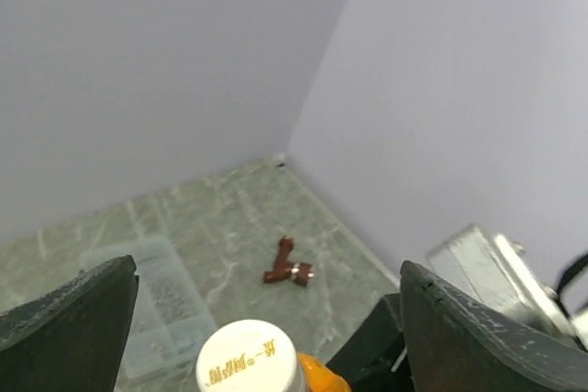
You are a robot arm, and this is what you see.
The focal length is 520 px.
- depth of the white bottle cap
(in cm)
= 14.4
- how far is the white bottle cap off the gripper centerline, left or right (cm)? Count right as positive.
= -0.3
